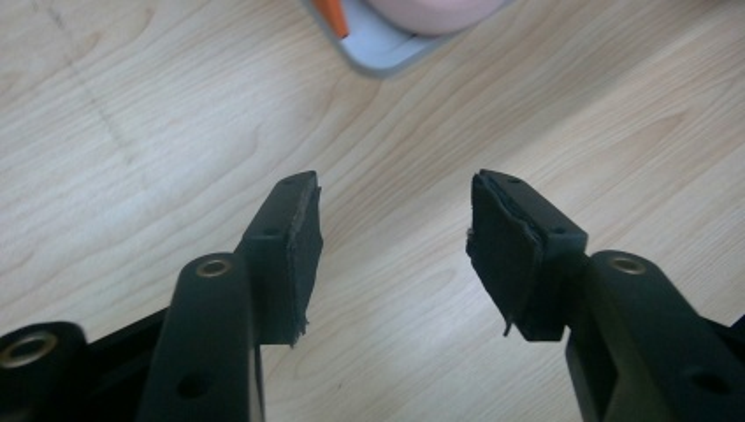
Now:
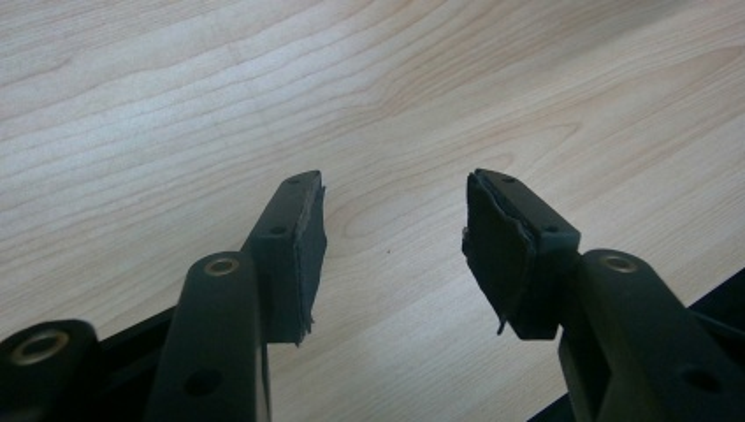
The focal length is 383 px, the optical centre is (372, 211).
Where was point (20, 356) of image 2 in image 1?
on the gripper
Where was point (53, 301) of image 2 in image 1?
out of view
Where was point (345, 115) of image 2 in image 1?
hidden
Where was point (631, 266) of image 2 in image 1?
on the gripper
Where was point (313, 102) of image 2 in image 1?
hidden
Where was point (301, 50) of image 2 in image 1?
[238, 204]
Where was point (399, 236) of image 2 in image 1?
[348, 369]
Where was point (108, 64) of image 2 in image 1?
[66, 251]
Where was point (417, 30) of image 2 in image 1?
[346, 164]
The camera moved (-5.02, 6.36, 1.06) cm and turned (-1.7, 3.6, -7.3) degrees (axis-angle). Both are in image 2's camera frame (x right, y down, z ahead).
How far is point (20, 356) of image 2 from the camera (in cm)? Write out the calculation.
Match in image 1: it moves with the camera, so can't triangulate
Estimated depth ≈ 5.6 cm
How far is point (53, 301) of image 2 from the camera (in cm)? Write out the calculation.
Match in image 1: out of view, so can't triangulate
Estimated depth ≈ 16.4 cm
